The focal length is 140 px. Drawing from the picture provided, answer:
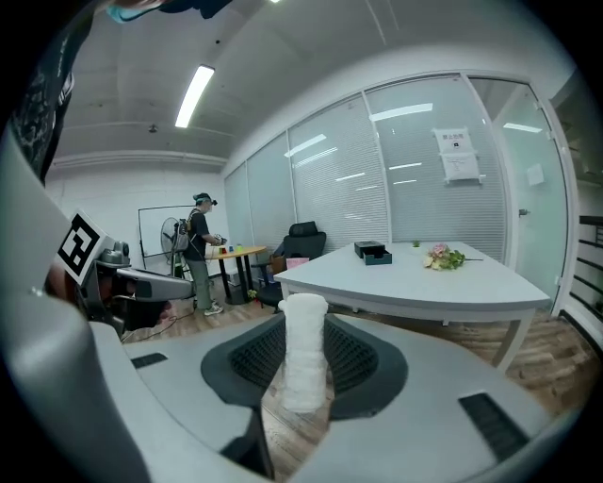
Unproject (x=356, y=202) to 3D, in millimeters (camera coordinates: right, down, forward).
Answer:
(542, -421, 1378)

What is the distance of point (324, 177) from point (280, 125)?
1261mm

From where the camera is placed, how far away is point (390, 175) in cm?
113.8

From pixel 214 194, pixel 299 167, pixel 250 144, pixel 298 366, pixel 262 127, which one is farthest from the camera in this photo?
pixel 214 194

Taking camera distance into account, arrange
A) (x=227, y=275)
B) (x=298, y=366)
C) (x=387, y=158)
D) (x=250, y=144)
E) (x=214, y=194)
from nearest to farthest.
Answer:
(x=298, y=366) → (x=387, y=158) → (x=250, y=144) → (x=227, y=275) → (x=214, y=194)

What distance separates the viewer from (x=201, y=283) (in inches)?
59.09

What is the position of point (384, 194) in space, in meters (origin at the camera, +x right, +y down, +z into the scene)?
(0.765, -0.458, 1.198)

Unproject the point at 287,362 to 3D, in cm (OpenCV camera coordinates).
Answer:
(-1.3, 10.0, 9.9)

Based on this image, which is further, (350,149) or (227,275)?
(227,275)

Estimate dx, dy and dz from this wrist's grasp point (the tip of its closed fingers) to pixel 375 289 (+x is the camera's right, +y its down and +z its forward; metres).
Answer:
(0.240, 0.095, 0.317)

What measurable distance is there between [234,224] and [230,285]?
1.367 meters

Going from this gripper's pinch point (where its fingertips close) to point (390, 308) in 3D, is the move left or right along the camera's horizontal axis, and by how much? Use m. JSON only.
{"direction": "right", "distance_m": 0.269}

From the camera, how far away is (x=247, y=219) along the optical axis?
8.757ft

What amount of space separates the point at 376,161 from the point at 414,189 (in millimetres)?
441

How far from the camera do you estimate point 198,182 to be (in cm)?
290.4

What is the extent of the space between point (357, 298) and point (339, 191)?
129.1 cm

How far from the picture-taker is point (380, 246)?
783 mm

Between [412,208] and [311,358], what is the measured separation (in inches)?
56.15

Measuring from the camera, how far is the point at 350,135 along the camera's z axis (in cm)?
128.0

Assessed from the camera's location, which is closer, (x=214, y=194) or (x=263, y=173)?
(x=263, y=173)

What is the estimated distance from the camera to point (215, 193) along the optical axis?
3.176 metres

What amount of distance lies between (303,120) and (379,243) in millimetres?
1886

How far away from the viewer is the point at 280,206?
6.723 ft

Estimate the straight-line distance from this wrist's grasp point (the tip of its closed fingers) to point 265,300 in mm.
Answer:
1122

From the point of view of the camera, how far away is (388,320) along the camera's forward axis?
1.222 m

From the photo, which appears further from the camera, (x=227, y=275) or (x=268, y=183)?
(x=227, y=275)

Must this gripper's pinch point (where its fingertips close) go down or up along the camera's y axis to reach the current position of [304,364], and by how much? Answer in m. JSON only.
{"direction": "down", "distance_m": 0.049}
